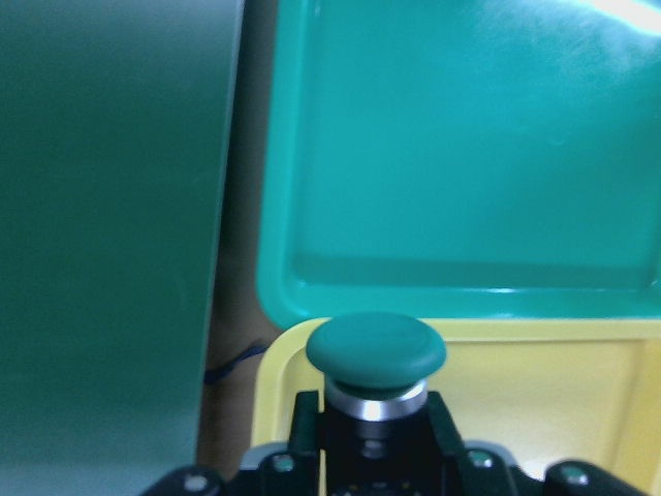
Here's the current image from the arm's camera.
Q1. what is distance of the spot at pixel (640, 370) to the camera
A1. approximately 37.5 cm

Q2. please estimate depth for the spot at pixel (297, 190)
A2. approximately 27.8 cm

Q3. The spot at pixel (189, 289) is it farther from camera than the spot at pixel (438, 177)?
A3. no

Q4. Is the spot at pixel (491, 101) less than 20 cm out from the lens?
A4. no

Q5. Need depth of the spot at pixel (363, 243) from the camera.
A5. approximately 29.7 cm

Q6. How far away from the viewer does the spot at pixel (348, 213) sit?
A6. approximately 29.1 cm

